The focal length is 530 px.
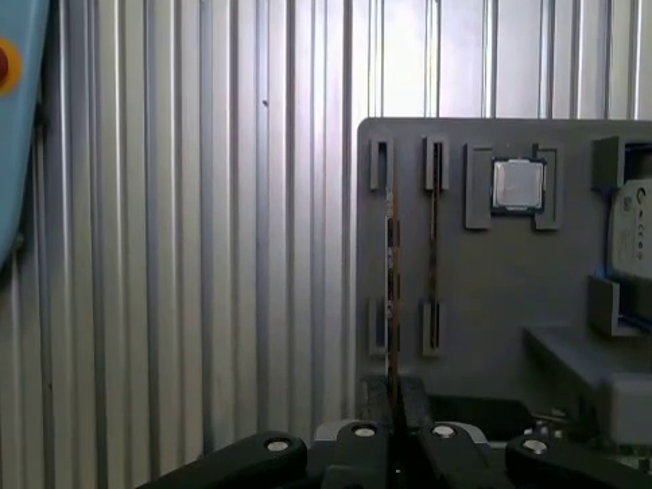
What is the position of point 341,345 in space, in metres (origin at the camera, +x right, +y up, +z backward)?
(0.011, -0.071, -0.380)

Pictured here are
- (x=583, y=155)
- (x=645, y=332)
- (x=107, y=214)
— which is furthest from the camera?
(x=107, y=214)

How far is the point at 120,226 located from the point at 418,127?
0.221 m

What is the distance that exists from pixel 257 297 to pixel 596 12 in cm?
30.5

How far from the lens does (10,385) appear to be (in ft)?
1.322

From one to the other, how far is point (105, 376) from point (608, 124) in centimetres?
39.6

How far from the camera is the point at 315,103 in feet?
1.202

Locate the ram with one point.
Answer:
[391, 305]

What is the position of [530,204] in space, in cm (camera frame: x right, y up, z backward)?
(13.5, 2.7, -34.5)

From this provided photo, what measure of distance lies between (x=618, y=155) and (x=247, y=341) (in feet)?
0.902

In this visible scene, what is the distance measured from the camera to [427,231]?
0.362 meters

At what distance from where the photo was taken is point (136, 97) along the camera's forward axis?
0.375 metres

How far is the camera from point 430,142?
33.7 centimetres

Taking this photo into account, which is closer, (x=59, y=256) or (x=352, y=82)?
(x=352, y=82)

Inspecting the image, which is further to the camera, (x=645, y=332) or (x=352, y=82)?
(x=352, y=82)

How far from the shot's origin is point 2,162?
348 millimetres

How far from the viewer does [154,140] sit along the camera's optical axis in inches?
14.88

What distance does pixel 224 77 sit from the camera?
370mm
